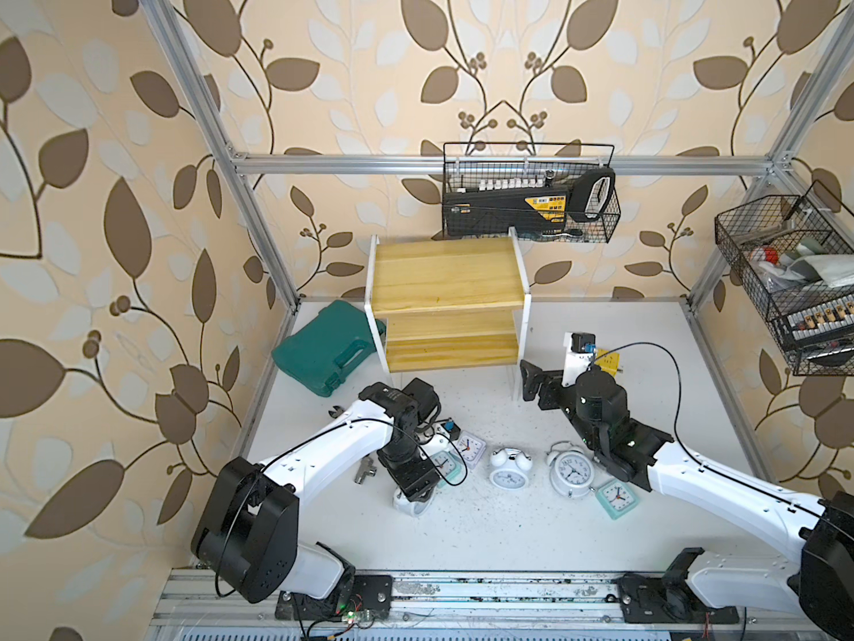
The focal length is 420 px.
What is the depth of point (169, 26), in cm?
73.4
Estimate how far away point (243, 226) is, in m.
1.039
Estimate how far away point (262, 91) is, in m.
0.842
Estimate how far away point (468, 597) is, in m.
0.764
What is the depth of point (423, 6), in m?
0.734
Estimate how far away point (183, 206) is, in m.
0.815
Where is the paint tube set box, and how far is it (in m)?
(852, 311), 0.668 m
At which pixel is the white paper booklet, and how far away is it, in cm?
(835, 271), 64.7 cm
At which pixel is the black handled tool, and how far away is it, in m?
(584, 183), 0.841 m
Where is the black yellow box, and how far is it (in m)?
(487, 211), 0.846 m
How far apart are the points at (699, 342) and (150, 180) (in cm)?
128.9
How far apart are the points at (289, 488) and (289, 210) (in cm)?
80.3
